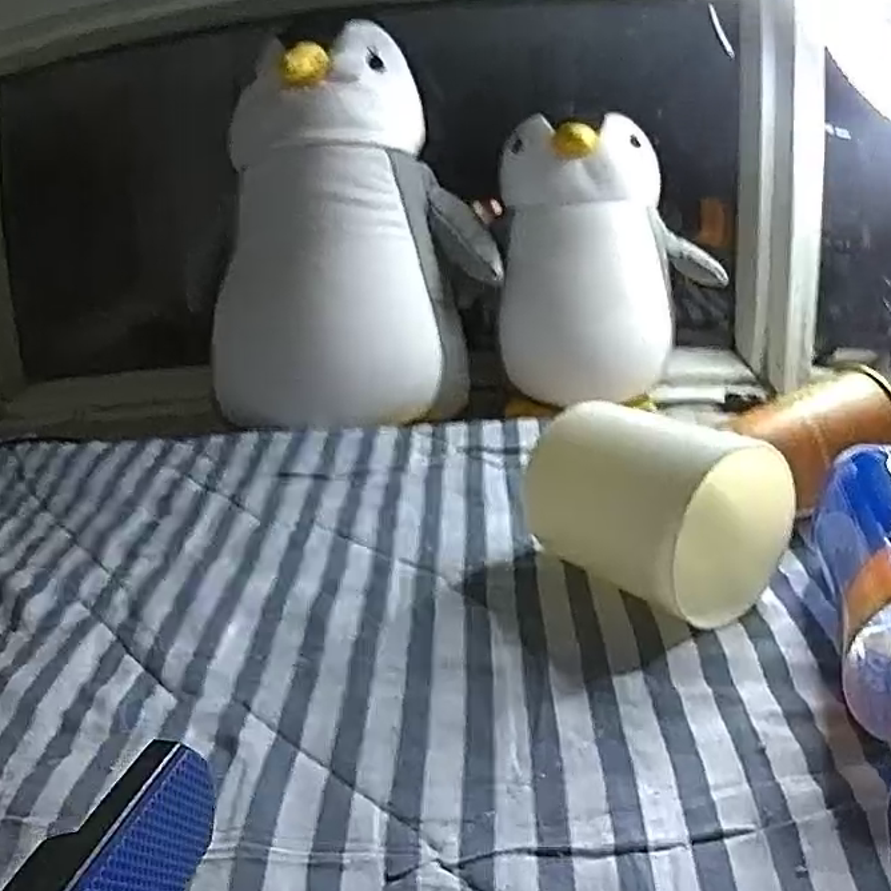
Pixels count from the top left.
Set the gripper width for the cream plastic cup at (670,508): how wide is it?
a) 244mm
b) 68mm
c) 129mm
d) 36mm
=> b) 68mm
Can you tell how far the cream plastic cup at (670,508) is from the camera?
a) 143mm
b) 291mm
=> b) 291mm
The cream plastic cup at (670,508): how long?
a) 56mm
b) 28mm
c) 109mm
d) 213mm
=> c) 109mm
